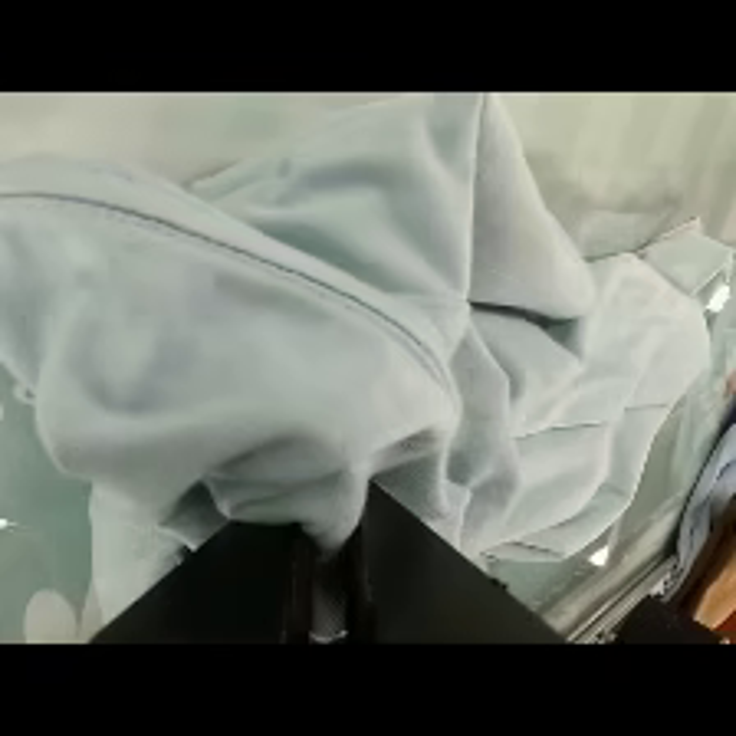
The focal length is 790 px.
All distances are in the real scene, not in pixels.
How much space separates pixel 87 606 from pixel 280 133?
0.442 ft

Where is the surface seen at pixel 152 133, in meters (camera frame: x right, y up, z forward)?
(-0.041, 0.053, 0.169)

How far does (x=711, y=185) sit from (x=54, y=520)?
381 mm

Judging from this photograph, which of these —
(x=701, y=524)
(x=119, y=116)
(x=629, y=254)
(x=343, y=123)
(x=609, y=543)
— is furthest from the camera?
(x=701, y=524)

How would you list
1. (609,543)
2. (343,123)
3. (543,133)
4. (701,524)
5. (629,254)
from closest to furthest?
(343,123) → (543,133) → (629,254) → (609,543) → (701,524)

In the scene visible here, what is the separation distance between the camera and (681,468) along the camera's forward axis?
643mm

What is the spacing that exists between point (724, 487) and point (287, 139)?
2.256 ft

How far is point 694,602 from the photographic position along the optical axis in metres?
0.750

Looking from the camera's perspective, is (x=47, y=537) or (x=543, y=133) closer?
(x=47, y=537)

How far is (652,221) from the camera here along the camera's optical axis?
38.7 centimetres

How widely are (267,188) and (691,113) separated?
26.3 cm

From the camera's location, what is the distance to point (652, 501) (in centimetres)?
61.6

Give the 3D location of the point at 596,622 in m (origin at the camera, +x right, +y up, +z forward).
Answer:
(0.202, -0.193, 0.629)

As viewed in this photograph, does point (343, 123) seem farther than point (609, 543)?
No

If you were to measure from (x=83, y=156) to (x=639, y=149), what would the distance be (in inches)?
10.35

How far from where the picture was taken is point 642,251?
38.8cm

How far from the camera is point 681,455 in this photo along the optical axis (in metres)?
0.626

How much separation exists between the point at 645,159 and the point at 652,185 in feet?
0.070

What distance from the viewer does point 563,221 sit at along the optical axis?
320mm

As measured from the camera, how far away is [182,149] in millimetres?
176

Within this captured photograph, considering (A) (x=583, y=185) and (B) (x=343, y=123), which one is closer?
(B) (x=343, y=123)

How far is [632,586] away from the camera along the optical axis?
2.216ft

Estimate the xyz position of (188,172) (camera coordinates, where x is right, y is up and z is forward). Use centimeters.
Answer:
(-3.5, 4.7, 18.0)
